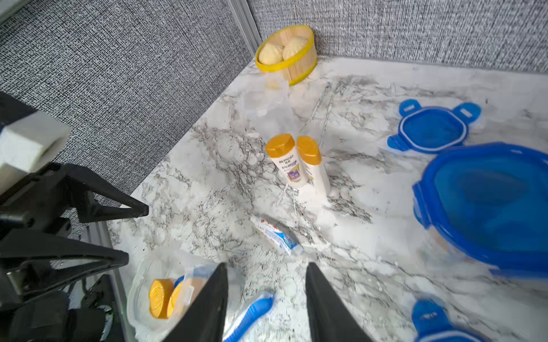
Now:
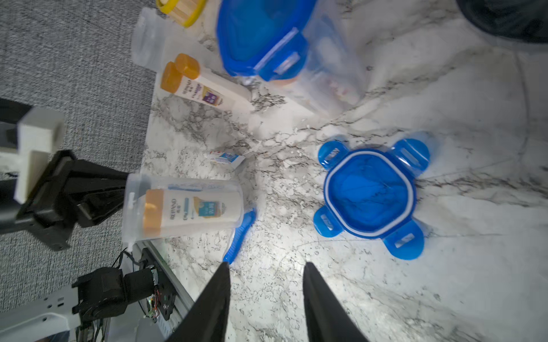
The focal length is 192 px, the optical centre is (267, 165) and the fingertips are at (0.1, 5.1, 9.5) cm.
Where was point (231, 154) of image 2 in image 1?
[290, 239]
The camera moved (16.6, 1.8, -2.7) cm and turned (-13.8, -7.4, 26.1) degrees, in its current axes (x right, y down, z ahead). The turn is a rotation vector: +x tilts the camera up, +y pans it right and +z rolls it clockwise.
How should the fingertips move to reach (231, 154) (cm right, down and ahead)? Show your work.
Match in image 1: (290, 239)
Lens distortion: small
With the camera's turn undone = (290, 239) rotated by (13.8, 7.4, -26.1) degrees = (333, 170)
Shift in x = 333 - 231 = 102 px
Pixels from centre = 333 - 267 = 66 px
Depth = (focal length * move right - pixels from centre * move ahead) / shift = (192 * 16.6 - 66 * (-2.7)) / 102 = (3187.2 - (-178.2)) / 102 = 3365.4 / 102 = 33.0 cm
Right of the camera = (x - centre x) * depth / focal length = (231 - 267) * 33.0 / 192 = -6.2 cm
Down from the camera = (y - centre y) * depth / focal length = (154 - 165) * 33.0 / 192 = -1.9 cm
Offset = (right, down, depth) - fingertips = (-6.2, -1.9, 33.0) - (0.1, 5.1, 9.5) = (-6.3, -7.0, 23.5) cm
Would the fingertips close on that exact spot? no
